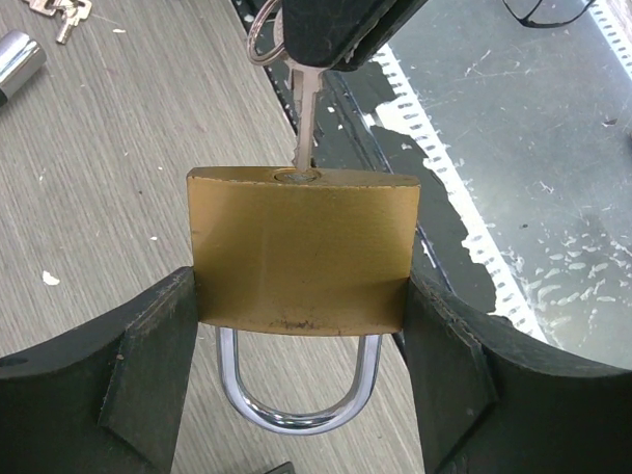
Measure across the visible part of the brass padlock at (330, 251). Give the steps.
Actual span ≈ 6.4 cm
Endpoints: (192, 248), (411, 254)
Span in the image = √((411 − 192)² + (254 − 248)²) = 219 px
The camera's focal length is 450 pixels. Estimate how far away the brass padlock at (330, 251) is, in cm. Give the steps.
Distance = focal length × actual span / span in the image = 450 × 6.4 / 219 = 13.2 cm
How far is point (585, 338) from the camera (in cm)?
38.7
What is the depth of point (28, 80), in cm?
28.9
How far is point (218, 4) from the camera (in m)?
0.36
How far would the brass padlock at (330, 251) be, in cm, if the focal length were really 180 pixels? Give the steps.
Distance = focal length × actual span / span in the image = 180 × 6.4 / 219 = 5.3 cm
